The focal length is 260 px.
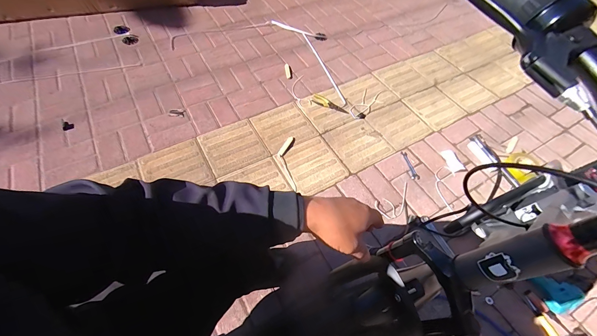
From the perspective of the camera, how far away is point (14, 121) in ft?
3.956

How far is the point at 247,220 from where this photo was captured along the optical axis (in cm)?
33.1

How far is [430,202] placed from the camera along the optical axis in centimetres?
103.6

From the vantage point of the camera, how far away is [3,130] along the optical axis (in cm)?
119.9

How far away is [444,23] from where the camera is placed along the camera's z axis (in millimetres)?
1687

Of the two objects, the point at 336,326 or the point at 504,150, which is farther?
the point at 504,150

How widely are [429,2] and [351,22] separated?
580 millimetres

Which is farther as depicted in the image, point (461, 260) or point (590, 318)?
point (590, 318)

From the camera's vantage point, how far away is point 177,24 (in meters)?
1.829

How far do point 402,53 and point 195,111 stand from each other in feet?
3.859

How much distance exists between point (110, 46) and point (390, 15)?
171.1 cm

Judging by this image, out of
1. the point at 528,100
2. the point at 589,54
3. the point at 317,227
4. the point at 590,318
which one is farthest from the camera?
the point at 528,100

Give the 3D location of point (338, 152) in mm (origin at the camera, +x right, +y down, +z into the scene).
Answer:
(173, -66, 1147)

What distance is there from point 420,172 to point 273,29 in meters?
1.178

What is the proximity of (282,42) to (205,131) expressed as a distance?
0.734m

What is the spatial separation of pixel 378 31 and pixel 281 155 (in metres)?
1.066

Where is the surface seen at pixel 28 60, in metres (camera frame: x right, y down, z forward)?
(-1.465, -0.583, 1.437)

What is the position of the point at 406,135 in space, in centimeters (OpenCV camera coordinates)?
(49.5, -14.7, 121.0)

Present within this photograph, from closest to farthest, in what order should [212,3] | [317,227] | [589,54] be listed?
[589,54], [317,227], [212,3]

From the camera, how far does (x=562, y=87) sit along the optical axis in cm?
18.6

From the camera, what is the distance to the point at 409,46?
5.068 feet

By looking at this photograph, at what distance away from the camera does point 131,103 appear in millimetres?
1350

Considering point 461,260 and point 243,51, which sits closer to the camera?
point 461,260
